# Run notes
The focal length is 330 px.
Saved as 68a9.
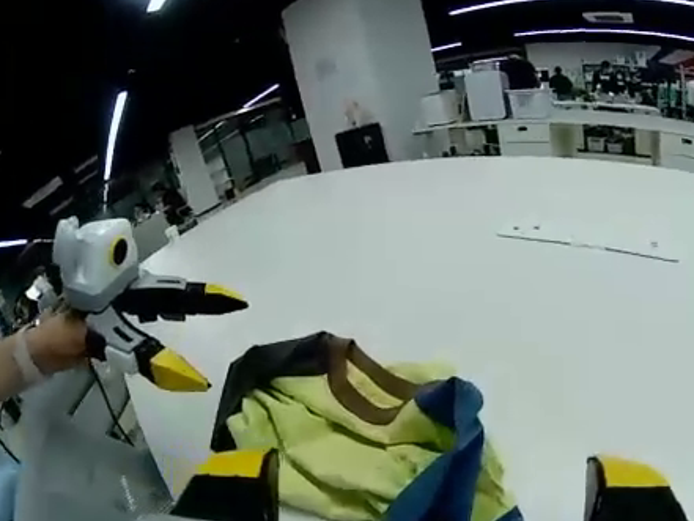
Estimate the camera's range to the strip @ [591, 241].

392 millimeters

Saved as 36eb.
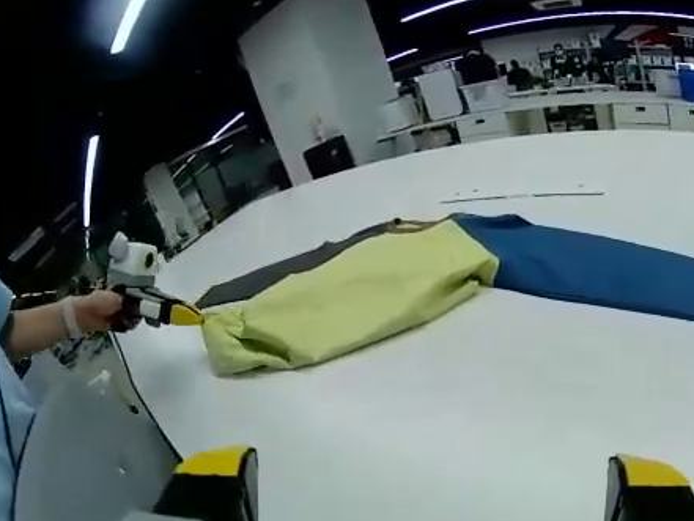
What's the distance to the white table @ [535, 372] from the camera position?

199 millimeters

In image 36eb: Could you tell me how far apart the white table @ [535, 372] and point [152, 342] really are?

763 millimeters

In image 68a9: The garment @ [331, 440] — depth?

245 millimeters

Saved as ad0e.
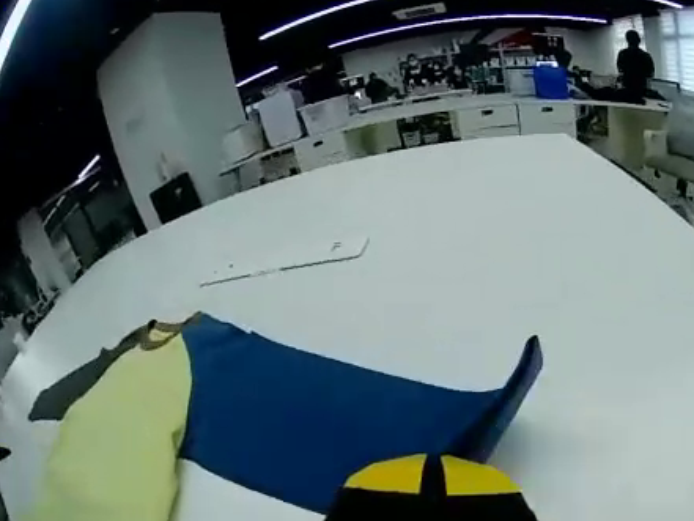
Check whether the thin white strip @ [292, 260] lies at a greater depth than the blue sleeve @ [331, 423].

Yes

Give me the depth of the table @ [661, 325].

175 millimeters

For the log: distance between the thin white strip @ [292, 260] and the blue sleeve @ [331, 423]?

294 millimeters

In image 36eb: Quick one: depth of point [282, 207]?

1248 millimeters

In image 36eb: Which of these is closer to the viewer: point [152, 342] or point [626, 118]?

Point [152, 342]

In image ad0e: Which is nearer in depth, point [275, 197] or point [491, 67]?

Point [275, 197]

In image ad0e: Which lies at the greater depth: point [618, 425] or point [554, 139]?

Point [554, 139]

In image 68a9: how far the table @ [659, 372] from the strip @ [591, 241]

262 millimeters

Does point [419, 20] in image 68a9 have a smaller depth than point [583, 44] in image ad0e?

Yes

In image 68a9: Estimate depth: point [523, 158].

888 millimeters

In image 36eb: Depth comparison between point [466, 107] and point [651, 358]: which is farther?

Point [466, 107]

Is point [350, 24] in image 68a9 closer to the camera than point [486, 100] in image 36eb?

No

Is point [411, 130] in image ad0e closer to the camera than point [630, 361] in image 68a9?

No

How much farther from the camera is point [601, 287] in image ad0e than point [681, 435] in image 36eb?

141 millimeters

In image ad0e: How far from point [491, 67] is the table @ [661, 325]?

5676 millimeters

